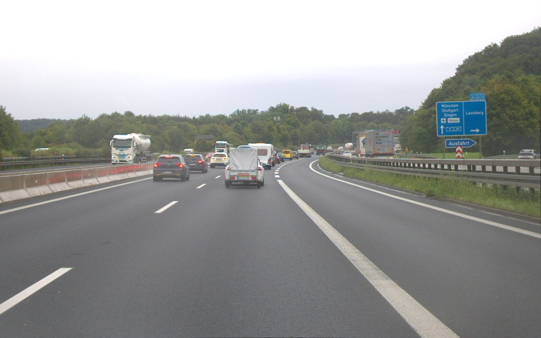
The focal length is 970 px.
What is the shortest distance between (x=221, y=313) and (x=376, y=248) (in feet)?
21.6

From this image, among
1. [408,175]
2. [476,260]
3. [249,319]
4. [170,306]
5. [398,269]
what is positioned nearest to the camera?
[249,319]

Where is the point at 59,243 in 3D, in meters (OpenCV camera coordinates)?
(-3.45, 1.28, 15.89)

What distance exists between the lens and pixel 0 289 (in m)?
11.0

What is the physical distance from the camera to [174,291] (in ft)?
35.4

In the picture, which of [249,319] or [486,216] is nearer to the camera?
[249,319]

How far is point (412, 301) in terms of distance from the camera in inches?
392

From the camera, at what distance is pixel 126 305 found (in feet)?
31.7

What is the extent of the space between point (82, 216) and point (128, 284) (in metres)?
12.0

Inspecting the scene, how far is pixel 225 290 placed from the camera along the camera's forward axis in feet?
35.4

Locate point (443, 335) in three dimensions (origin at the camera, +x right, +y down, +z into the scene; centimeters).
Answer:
(149, 144, 824)

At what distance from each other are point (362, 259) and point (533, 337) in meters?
6.02

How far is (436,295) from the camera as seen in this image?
10.5 meters

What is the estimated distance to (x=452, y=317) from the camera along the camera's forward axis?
360 inches

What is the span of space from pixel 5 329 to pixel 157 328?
1316 mm

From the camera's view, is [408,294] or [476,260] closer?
[408,294]

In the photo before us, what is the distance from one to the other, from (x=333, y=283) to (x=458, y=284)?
58.1 inches

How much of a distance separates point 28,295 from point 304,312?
10.0 feet

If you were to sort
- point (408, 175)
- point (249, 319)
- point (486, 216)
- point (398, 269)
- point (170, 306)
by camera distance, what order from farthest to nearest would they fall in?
point (408, 175), point (486, 216), point (398, 269), point (170, 306), point (249, 319)

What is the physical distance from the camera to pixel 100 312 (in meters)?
9.37

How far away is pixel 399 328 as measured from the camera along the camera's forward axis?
855 centimetres

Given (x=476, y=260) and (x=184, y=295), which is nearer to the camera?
(x=184, y=295)

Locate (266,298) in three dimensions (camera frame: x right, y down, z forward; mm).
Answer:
(-20, 1387, 10109)
